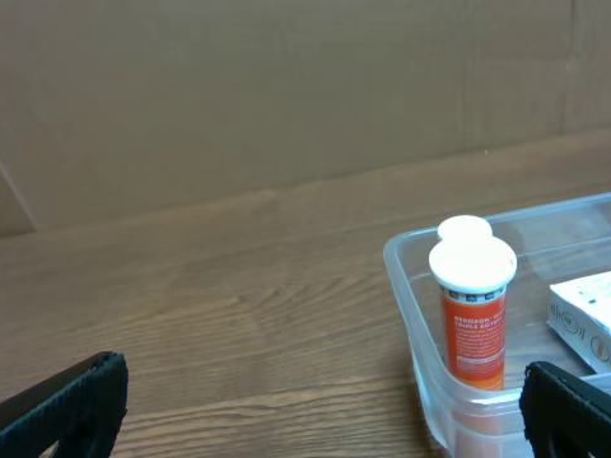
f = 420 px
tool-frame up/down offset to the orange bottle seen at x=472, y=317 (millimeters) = down: 33
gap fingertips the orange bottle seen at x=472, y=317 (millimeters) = 95
